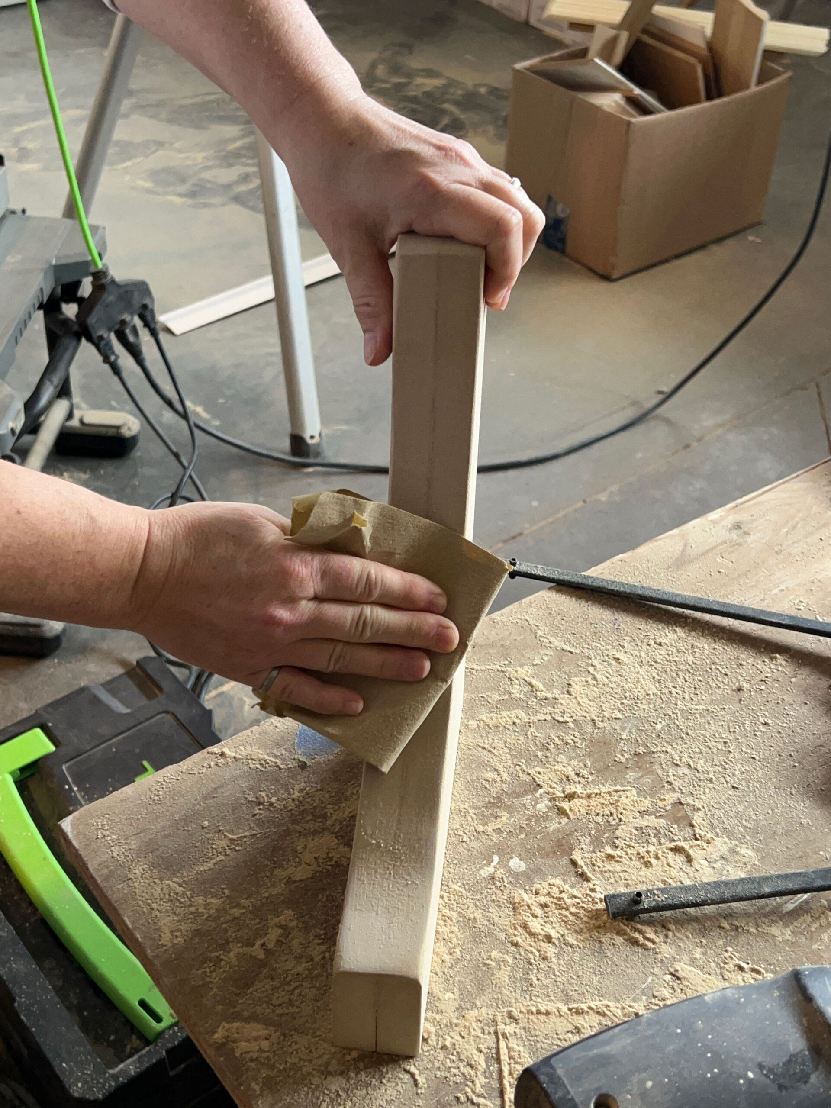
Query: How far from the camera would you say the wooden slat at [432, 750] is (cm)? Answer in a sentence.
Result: The depth of the wooden slat at [432, 750] is 81.0 cm.
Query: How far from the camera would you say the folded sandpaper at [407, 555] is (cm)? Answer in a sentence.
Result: The depth of the folded sandpaper at [407, 555] is 81.6 cm.
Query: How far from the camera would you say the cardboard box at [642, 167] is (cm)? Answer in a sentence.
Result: The depth of the cardboard box at [642, 167] is 195.9 cm.
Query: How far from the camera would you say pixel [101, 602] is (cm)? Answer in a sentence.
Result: The depth of pixel [101, 602] is 77.9 cm.
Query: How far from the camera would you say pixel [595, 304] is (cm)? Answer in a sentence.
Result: The depth of pixel [595, 304] is 206.7 cm.
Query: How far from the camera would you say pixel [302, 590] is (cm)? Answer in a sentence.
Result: The depth of pixel [302, 590] is 78.2 cm.
